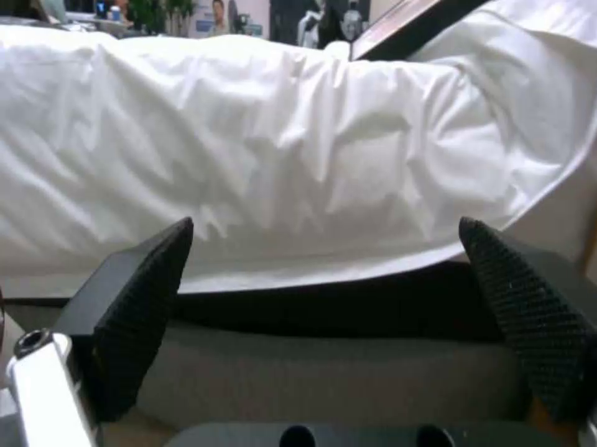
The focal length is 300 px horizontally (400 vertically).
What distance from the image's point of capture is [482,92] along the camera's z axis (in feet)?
1.410

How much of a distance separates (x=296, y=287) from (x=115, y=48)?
360 millimetres

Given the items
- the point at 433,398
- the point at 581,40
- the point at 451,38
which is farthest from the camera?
the point at 433,398

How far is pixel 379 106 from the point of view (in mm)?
419

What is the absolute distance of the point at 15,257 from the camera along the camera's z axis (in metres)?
0.464

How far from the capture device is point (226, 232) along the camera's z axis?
41.3cm

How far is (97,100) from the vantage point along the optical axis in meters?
0.410

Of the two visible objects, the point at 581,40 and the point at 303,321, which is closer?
the point at 581,40

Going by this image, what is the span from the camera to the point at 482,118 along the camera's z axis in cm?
42.5

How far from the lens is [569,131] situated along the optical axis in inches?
14.51

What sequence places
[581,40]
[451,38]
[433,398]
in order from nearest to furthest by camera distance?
[581,40], [451,38], [433,398]

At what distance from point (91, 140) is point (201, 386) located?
14.48 inches

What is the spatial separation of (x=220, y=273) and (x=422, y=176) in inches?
11.84

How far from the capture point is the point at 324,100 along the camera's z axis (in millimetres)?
415

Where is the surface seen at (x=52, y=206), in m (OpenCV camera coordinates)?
(-0.362, -0.017, 0.436)

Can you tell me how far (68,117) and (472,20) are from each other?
0.590 metres

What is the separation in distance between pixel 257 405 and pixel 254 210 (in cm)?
32.3

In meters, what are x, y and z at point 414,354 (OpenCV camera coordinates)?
(0.221, 0.193, 0.581)

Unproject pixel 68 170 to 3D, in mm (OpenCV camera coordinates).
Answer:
(-331, -55, 427)

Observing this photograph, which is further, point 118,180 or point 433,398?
point 433,398

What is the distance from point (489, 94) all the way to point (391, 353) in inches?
14.44

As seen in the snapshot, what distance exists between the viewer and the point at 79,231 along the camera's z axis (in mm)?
439
